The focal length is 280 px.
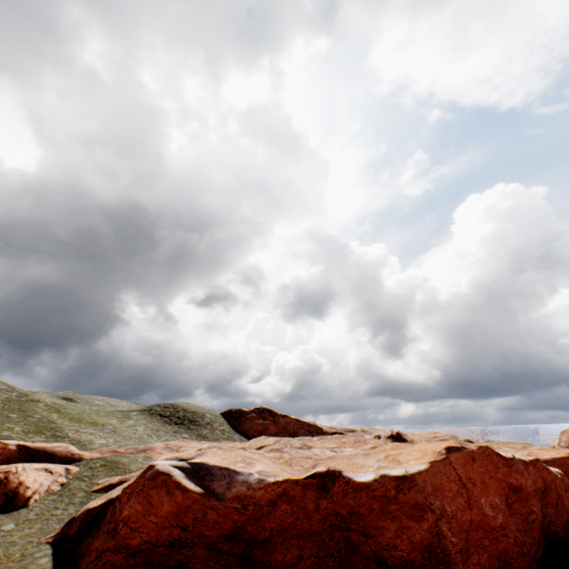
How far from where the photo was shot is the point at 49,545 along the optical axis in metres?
17.2

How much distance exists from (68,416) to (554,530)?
196ft

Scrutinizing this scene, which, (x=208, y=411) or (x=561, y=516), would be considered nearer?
(x=561, y=516)

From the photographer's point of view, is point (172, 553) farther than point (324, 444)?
No

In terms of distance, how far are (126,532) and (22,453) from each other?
1755 cm

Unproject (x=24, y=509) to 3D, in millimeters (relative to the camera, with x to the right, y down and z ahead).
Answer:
(-18581, 16104, 20328)

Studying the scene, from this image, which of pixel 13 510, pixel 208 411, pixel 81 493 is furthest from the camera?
pixel 208 411

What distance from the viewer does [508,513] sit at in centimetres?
1991

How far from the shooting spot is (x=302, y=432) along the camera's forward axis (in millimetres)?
61625

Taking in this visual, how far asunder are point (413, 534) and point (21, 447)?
32.6 m

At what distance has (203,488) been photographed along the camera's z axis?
17.1 metres

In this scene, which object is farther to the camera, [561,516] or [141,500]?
[561,516]

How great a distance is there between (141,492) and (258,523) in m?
7.01

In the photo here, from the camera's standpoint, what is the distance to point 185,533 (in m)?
16.5

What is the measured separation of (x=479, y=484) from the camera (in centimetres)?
1902

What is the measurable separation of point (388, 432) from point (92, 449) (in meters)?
36.0

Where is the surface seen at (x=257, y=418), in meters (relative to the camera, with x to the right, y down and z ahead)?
(-5.97, 29.45, 62.62)

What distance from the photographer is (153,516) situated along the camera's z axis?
53.5 feet

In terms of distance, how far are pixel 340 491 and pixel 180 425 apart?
4382 centimetres

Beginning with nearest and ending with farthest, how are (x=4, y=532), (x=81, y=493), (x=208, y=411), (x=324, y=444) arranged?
(x=4, y=532)
(x=81, y=493)
(x=324, y=444)
(x=208, y=411)

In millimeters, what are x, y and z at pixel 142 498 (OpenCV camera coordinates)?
(-8193, 12354, 16438)

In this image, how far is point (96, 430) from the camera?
40.2 meters

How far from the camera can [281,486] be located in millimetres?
16812
